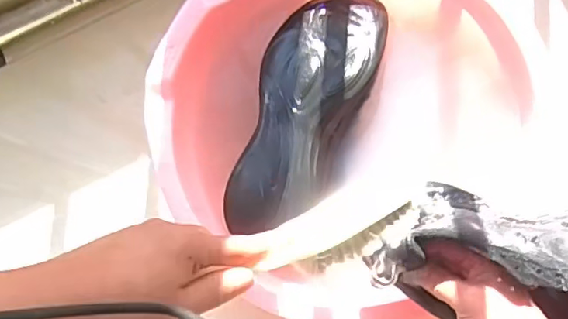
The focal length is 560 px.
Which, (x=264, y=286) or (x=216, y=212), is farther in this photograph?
(x=216, y=212)

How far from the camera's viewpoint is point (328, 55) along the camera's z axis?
0.54m

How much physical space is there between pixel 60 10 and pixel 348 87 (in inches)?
15.90

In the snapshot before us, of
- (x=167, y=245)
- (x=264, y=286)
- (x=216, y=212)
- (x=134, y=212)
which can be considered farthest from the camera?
(x=134, y=212)

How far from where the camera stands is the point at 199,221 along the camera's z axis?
0.53 metres

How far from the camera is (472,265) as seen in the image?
1.253ft

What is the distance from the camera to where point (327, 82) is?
0.53 meters

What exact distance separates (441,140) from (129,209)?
371 mm

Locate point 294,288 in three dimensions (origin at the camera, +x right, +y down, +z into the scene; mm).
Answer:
(11, 118, 509)

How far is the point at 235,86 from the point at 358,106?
0.12m

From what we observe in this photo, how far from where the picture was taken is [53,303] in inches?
10.44

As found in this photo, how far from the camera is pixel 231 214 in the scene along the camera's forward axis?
53.1 cm

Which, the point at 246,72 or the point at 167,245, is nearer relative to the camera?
the point at 167,245

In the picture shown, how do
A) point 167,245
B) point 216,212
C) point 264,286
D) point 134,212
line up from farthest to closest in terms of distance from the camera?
1. point 134,212
2. point 216,212
3. point 264,286
4. point 167,245

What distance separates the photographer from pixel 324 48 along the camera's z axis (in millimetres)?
544

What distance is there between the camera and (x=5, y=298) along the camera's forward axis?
10.24 inches

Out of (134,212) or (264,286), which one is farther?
(134,212)

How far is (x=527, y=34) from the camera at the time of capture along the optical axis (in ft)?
2.05

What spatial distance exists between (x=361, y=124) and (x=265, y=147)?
9.6 cm

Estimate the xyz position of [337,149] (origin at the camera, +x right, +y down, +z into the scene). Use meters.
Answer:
(0.052, -0.010, 0.531)

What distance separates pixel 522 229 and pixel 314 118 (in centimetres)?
21.6

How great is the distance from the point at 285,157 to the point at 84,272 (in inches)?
10.41

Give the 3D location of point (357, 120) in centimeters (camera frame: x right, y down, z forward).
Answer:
(7.3, -3.8, 54.4)
